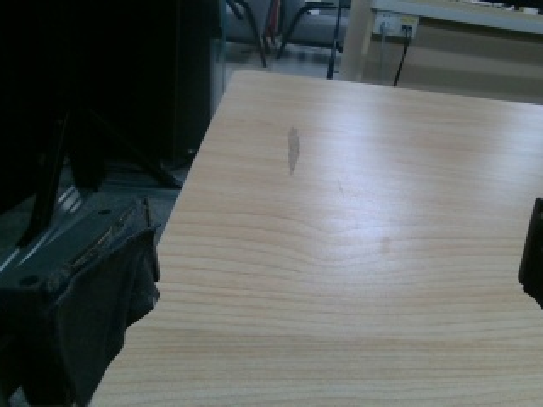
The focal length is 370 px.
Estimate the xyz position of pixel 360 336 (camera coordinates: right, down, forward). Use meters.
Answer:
(0.038, 0.057, 0.154)

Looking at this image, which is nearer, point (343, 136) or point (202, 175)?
point (202, 175)

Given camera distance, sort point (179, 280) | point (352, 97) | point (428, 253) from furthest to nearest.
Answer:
point (352, 97), point (428, 253), point (179, 280)

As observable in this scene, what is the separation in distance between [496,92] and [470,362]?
158.7cm

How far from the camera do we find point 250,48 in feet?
10.826

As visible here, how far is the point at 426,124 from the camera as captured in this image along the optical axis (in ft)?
1.295

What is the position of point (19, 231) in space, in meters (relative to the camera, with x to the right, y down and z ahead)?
(-0.750, 0.084, 1.148)

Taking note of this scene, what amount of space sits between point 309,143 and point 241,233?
0.451 feet

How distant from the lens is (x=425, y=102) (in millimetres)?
468

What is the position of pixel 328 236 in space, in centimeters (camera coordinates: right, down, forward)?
(3.3, 1.9, 20.9)

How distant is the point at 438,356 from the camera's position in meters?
0.149

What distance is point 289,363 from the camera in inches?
5.58

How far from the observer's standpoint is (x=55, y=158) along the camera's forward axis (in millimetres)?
1114

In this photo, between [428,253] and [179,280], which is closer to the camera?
[179,280]

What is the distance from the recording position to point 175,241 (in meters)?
0.195

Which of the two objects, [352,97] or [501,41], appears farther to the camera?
[501,41]

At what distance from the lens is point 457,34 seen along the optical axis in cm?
133.5

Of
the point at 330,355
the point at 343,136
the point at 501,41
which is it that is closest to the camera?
the point at 330,355

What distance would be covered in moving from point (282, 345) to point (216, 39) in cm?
138.9

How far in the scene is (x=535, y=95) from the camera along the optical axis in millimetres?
1370

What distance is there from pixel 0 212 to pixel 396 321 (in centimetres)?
124.6

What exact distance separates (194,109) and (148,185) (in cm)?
32.6

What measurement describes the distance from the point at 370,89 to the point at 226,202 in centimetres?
34.8
